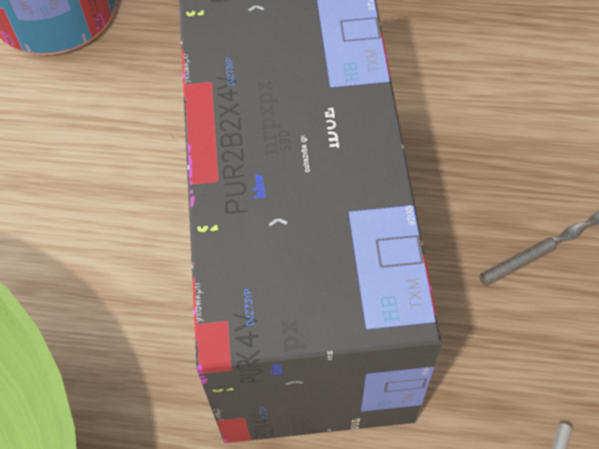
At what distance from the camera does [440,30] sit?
364 mm

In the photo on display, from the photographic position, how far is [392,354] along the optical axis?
22.4cm

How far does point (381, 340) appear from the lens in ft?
0.726

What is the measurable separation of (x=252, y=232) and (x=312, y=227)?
1.6 centimetres

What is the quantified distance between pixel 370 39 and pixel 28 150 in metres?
0.148

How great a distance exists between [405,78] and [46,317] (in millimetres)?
166

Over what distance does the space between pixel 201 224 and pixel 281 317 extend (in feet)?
0.116

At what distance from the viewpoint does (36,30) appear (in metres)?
0.344

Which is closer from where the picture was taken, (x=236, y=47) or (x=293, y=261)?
(x=293, y=261)

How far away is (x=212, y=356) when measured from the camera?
220 mm

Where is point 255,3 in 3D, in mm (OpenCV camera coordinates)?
(-14, -70, 276)

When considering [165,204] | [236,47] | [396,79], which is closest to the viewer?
[236,47]

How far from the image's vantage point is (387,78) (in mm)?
261

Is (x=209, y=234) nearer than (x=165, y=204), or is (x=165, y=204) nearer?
(x=209, y=234)

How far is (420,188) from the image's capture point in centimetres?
32.7

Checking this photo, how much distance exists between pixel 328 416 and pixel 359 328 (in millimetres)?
56

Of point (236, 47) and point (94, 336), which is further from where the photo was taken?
point (94, 336)

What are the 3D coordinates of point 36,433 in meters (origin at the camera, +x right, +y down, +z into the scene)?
(-0.077, 0.061, 0.256)

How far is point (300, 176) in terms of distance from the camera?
0.245m

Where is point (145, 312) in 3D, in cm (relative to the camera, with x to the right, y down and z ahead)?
(-5.4, 3.1, 30.6)

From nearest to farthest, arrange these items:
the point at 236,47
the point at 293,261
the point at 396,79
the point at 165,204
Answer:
1. the point at 293,261
2. the point at 236,47
3. the point at 165,204
4. the point at 396,79

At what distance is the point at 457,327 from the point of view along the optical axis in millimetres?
300

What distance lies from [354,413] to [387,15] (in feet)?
0.585
